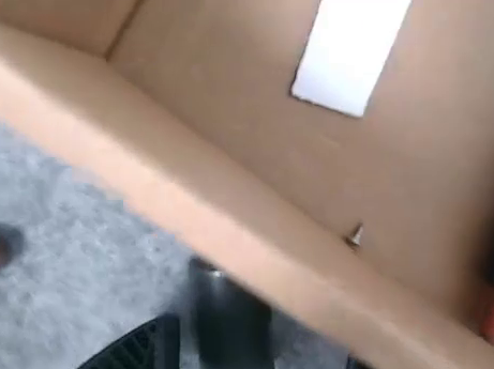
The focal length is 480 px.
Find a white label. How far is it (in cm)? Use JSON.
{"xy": [348, 44], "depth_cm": 10.5}
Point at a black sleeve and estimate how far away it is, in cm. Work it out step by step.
Pixel: (229, 331)
Edges: (195, 333), (270, 330)
Span in the image = sqrt((270 - 195)^2 + (333 - 330)^2) = 75 px
Actual span ≈ 1.7 cm
Distance from the camera = focal length * actual span / span in the image = 480 * 1.7 / 75 = 10.9 cm
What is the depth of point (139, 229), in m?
0.118
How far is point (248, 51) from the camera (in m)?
0.106
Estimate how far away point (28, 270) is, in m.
0.120
